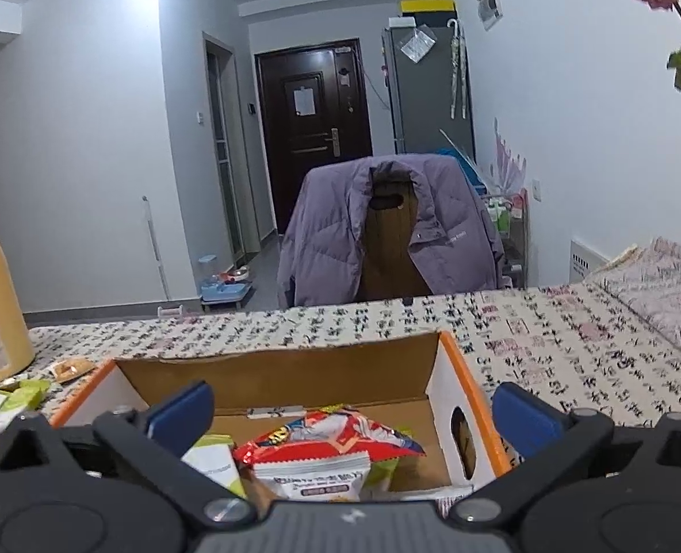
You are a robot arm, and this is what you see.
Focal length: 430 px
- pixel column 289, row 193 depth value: 189 inches
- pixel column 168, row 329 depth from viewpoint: 25 inches
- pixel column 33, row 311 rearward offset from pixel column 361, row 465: 108 inches
